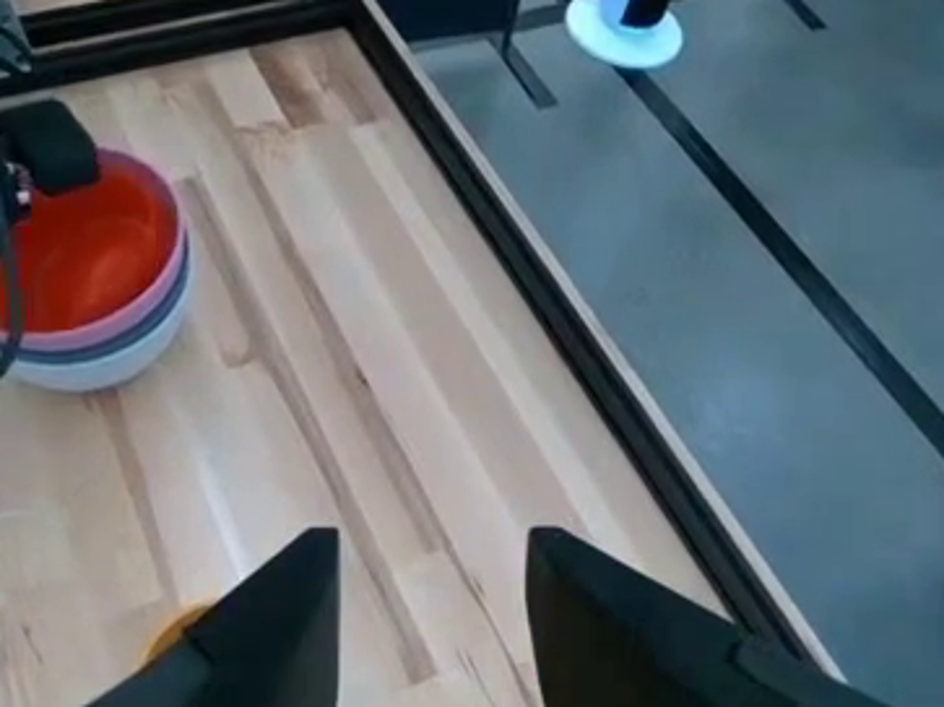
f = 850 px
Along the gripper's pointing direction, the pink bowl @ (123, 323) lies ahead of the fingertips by 38.0 cm.
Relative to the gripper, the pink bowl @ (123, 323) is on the left.
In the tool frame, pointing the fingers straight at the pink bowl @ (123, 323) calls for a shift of 14.8 cm to the left and 6.3 cm down.
